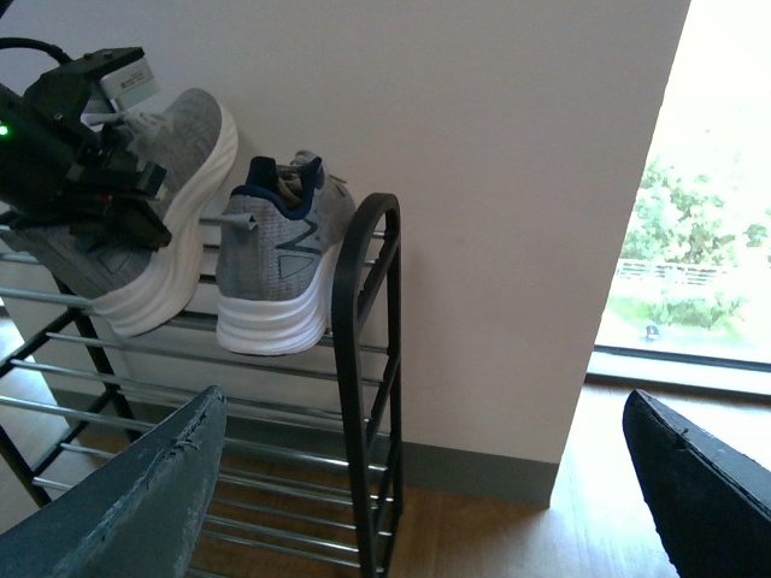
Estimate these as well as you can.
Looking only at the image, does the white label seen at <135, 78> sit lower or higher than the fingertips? The white label seen at <135, 78> is higher in the image.
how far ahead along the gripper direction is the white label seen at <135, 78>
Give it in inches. 10.9in more.
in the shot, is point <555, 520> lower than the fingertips Yes.
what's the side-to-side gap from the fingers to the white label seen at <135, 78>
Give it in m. Should be 0.179m left.
